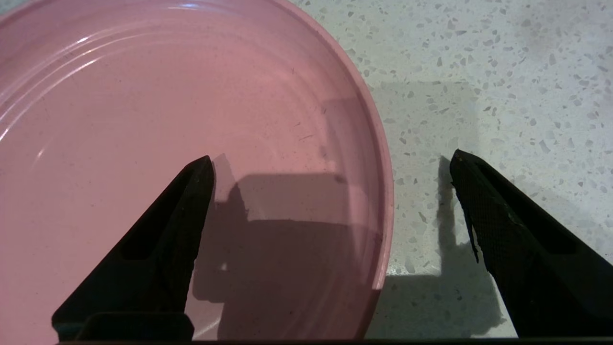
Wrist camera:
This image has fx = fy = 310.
Question: How far into the scene is the spot at pixel (583,34), counting from the camera?
Answer: 5.5 in

Question: What's the distance from my viewpoint to the spot at pixel (136,208)?
Answer: 5.5 in

Question: how far apart the spot at pixel (114,232) and the spot at pixel (583,34)
Answer: 9.0 in

Question: From where this photo was taken, how far away is the spot at pixel (451,199)?
Answer: 5.0 in

